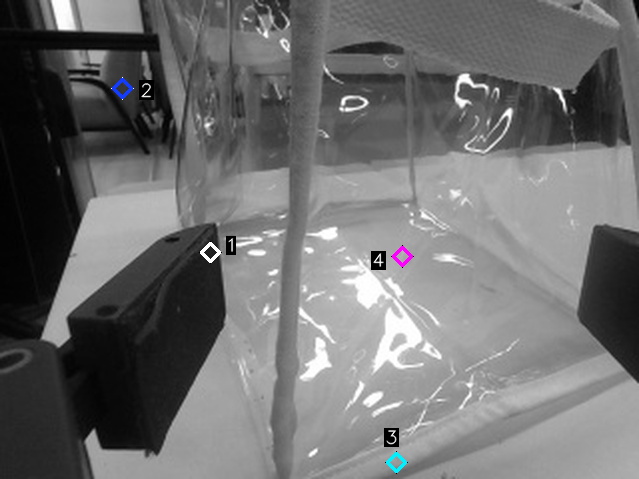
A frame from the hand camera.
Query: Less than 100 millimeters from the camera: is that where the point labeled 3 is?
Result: no
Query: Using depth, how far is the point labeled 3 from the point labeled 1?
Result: 119 millimeters
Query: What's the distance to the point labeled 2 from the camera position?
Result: 2491 millimeters
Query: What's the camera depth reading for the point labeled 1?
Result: 94 millimeters
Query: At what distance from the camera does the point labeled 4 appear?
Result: 326 millimeters
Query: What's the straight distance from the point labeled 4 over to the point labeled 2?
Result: 2591 millimeters
